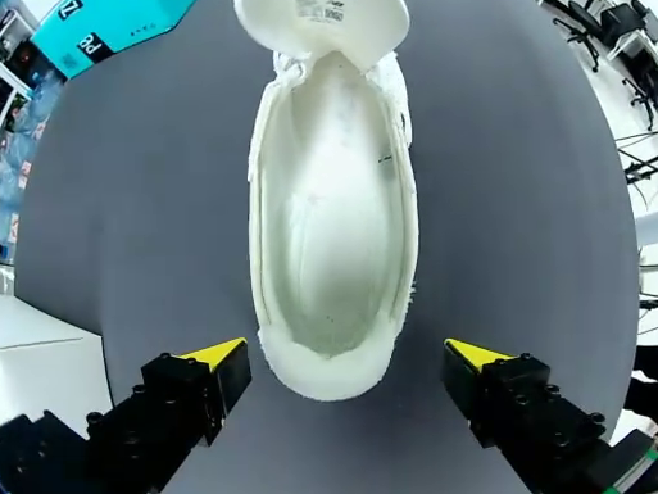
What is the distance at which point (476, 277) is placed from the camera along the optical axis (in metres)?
0.197

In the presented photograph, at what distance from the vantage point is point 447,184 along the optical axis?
0.208 meters

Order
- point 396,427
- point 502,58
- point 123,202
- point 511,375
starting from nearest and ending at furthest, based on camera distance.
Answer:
point 511,375 < point 396,427 < point 123,202 < point 502,58

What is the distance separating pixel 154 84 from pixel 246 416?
36.5 cm

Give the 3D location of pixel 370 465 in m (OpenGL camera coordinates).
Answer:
(0.031, -0.189, -0.177)

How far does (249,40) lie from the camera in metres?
0.236

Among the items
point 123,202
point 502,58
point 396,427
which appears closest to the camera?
point 396,427

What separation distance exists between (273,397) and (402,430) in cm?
10.8

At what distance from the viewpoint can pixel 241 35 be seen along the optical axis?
238 mm

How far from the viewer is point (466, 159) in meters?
0.210

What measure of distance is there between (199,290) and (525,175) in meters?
0.315

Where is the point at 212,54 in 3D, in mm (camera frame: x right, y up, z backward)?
(-141, 221, -235)

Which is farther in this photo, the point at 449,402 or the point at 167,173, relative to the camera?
the point at 167,173

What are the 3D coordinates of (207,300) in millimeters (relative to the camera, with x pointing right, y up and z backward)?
(-97, -43, -198)

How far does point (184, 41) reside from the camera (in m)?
0.242

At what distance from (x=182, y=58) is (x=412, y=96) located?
0.906ft

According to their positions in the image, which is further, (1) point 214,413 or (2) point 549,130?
(2) point 549,130

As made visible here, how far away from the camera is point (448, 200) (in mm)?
205

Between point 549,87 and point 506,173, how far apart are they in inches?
7.81

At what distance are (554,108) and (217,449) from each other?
0.534 metres

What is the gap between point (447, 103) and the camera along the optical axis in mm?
219

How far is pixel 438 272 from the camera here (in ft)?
0.649

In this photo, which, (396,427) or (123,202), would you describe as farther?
(123,202)
